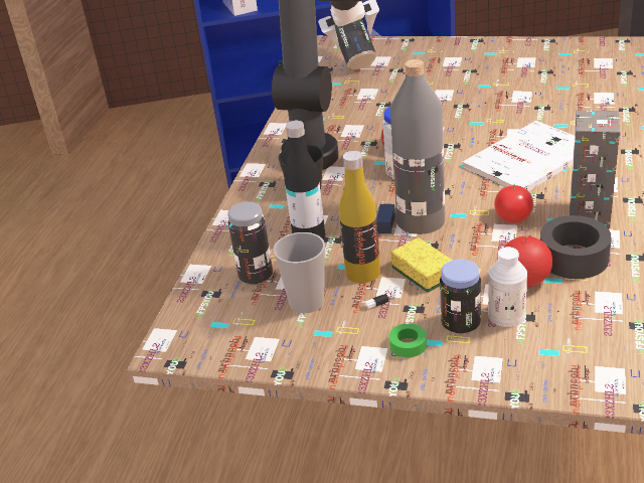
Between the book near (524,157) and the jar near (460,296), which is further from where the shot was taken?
the book

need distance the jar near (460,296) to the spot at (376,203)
0.41 meters

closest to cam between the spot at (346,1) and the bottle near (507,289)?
the bottle near (507,289)

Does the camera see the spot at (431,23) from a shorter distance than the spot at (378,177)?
no

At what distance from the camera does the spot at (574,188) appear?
1.57 meters

